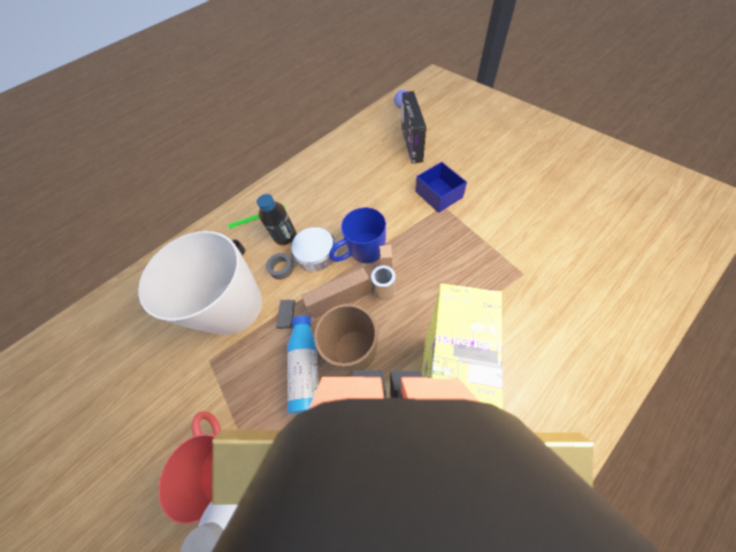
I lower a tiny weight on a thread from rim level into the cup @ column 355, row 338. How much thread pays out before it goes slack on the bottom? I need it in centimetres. ~8.9 cm
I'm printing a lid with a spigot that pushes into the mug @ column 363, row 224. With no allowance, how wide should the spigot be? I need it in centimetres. ~7.6 cm
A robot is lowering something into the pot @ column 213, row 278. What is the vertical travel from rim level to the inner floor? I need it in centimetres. ~12.8 cm
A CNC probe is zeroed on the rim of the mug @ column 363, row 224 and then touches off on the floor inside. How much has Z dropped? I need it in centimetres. ~6.9 cm
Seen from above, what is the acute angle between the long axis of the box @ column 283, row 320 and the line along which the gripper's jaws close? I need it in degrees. ~90 deg
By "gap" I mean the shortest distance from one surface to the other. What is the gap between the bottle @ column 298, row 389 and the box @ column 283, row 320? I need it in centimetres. ~1.1 cm
